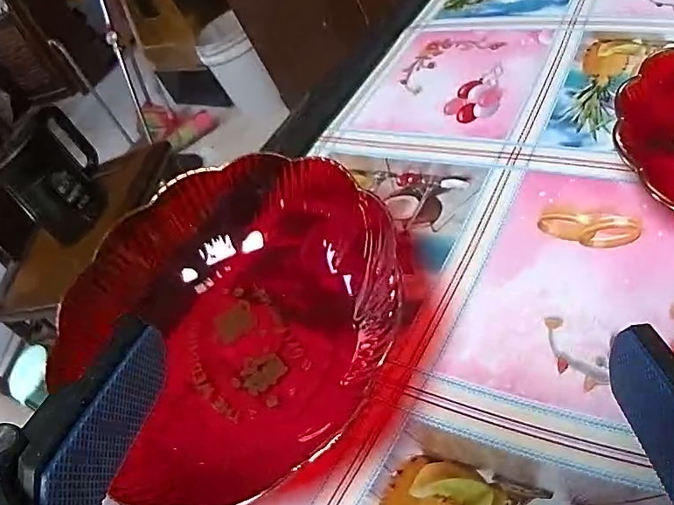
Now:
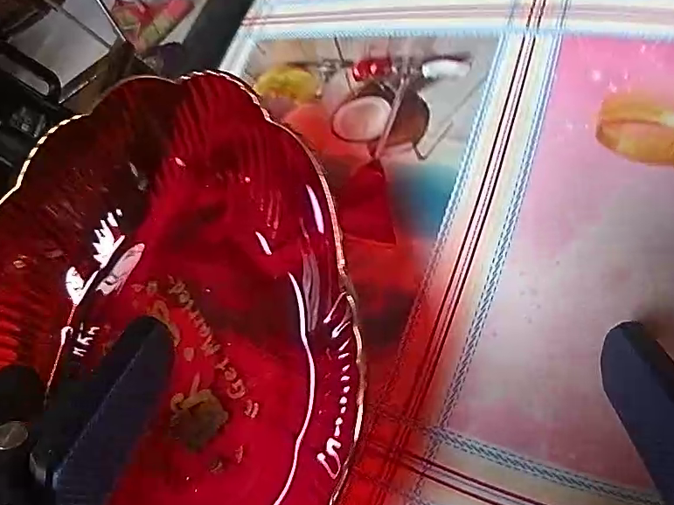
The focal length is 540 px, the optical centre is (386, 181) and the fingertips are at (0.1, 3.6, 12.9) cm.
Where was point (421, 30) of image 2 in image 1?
[442, 160]
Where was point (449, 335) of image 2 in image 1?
[440, 323]
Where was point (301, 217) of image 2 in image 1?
[365, 249]
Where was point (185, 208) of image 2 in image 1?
[272, 245]
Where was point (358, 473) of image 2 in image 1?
[375, 399]
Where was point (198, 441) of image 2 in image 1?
[260, 386]
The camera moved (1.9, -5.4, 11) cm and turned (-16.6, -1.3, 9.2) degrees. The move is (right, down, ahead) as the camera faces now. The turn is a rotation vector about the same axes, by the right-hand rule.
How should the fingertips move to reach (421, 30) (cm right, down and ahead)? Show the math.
In image 1: (442, 160)
Lens distortion: small
Without the rotation = (442, 160) rotated by (16.6, 1.3, -9.2) degrees = (441, -13)
Disparity in y = -13 − 30 = -43 px
Pixels from centre = -13 − 181 = -194 px
Depth = (focal length × move down − pixels from centre × move ahead) ÷ disparity = (540 × (-5.4) − (-194) × 11) ÷ (-43) = (-2916 − (-2134)) ÷ (-43) = -782 ÷ (-43) = 18.2 cm
Right of the camera ≈ 1.2 cm
Down from the camera ≈ -5.2 cm
Offset = (right, down, depth) − fingertips = (1.2, -5.2, 18.2) − (0.1, 3.6, 12.9) = (1.1, -8.8, 5.3) cm
Between the fingers? no
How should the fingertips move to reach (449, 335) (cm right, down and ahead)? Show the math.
In image 1: (440, 323)
Lens distortion: small
Without the rotation = (440, 323) rotated by (16.6, 1.3, -9.2) degrees = (460, 153)
Disparity in y = 153 − 335 = -182 px
Pixels from centre = 153 − 181 = -28 px
Depth = (focal length × move down − pixels from centre × move ahead) ÷ disparity = (540 × (-5.4) − (-28) × 11) ÷ (-182) = (-2916 − (-308)) ÷ (-182) = -2608 ÷ (-182) = 14.3 cm
Right of the camera = (x − centre x) × depth ÷ focal length = (449 − 386) × 14.3 ÷ 540 = 1.7 cm
Down from the camera = (y − centre y) × depth ÷ focal length = (335 − 181) × 14.3 ÷ 540 = 4.1 cm
Offset = (right, down, depth) − fingertips = (1.7, 4.1, 14.3) − (0.1, 3.6, 12.9) = (1.6, 0.5, 1.4) cm
Between the fingers? maybe
